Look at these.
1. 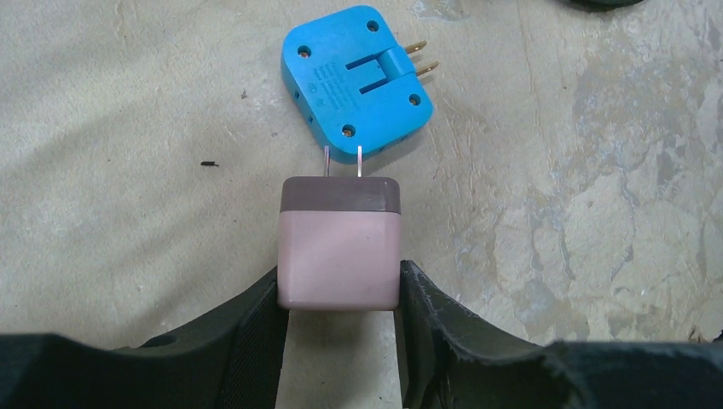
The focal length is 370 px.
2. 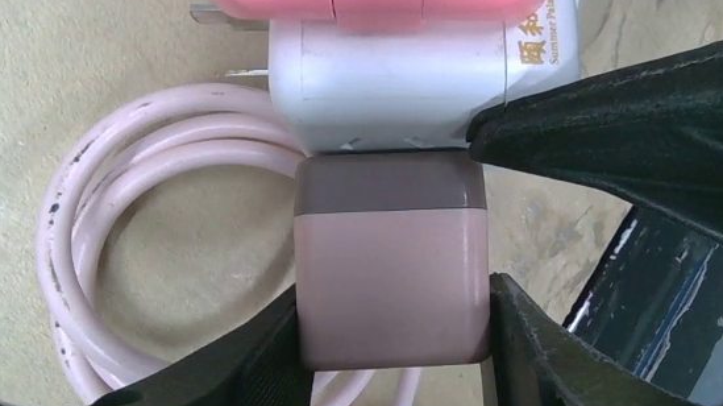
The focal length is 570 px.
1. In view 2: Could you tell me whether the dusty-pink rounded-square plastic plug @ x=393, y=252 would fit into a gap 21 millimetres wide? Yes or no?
no
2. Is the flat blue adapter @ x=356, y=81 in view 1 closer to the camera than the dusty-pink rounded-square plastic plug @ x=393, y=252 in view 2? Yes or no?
no
